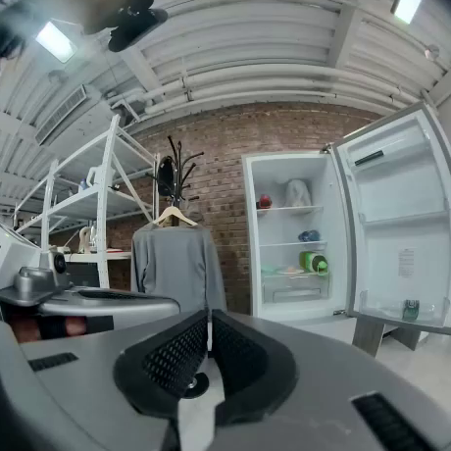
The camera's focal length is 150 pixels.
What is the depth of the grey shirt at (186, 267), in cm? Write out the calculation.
Physical size ~ 47.7 cm
Endpoints: (131, 267), (219, 267)
Size in the image = 219 - 131 = 88 px
Distance from the camera = focal length * physical size / size in the image = 150 * 47.7 / 88 = 81.3 cm
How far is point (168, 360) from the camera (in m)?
0.060
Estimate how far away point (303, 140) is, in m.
1.065
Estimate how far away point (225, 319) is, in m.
0.097
